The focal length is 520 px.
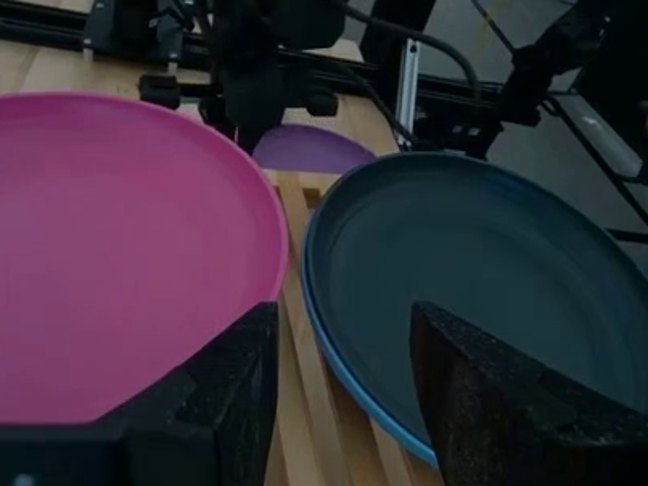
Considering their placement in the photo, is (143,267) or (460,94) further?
(460,94)

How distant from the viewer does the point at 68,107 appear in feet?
0.834

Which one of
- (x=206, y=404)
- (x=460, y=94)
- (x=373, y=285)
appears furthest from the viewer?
(x=460, y=94)

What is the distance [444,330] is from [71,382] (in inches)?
6.11

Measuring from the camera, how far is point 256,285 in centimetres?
21.4

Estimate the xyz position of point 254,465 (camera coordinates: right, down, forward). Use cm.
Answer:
(-1.1, 3.5, 8.0)

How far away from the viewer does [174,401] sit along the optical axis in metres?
0.064

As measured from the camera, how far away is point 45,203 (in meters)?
0.238

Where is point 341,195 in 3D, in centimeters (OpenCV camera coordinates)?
(0.9, -2.5, 27.1)

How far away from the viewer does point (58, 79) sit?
0.627 metres

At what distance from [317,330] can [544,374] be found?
144 mm

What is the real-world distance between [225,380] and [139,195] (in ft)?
0.659

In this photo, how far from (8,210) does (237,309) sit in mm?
118

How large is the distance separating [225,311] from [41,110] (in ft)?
0.473

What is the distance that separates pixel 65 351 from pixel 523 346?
198 millimetres

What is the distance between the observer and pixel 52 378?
18.8 cm

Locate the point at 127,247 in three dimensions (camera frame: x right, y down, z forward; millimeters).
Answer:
(-90, 2, 235)

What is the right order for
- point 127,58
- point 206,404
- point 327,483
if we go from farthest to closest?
1. point 127,58
2. point 327,483
3. point 206,404

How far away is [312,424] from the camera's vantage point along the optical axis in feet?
0.745

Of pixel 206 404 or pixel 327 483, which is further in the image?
pixel 327 483

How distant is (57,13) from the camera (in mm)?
702

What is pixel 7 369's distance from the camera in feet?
0.611

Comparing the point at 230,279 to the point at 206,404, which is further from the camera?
the point at 230,279
